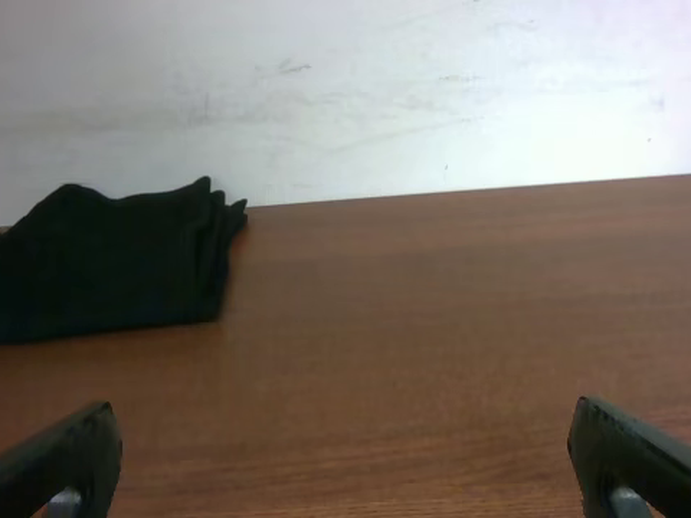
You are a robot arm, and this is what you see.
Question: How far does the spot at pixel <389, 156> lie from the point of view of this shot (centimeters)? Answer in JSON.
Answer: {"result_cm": 60.5}

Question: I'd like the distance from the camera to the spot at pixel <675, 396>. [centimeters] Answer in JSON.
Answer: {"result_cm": 30.6}

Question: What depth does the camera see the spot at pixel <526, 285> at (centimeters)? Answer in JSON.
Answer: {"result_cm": 42.9}

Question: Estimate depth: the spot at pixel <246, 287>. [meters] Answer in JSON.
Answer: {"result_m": 0.464}

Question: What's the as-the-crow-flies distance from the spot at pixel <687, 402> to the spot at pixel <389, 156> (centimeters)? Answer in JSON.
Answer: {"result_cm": 41.4}

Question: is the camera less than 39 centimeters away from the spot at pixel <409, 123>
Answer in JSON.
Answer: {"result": false}

